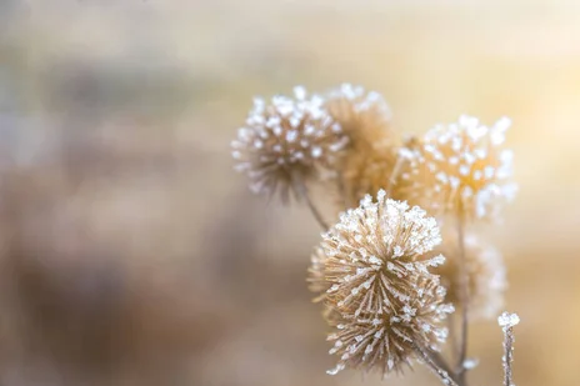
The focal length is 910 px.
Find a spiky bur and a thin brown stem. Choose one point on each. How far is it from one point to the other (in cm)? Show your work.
Spiky bur: pixel (380, 285), depth ≈ 14.7 cm
Thin brown stem: pixel (463, 297), depth ≈ 17.3 cm
Gap across the image ≈ 1.6 cm
Depth gap = 17.3 - 14.7 = 2.6 cm
Total distance = sqrt(gap across the image^2 + depth gap^2) = sqrt(1.6^2 + 2.6^2) = 3.1 cm
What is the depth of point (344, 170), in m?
0.179
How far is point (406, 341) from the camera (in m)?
0.151
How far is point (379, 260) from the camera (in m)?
0.145
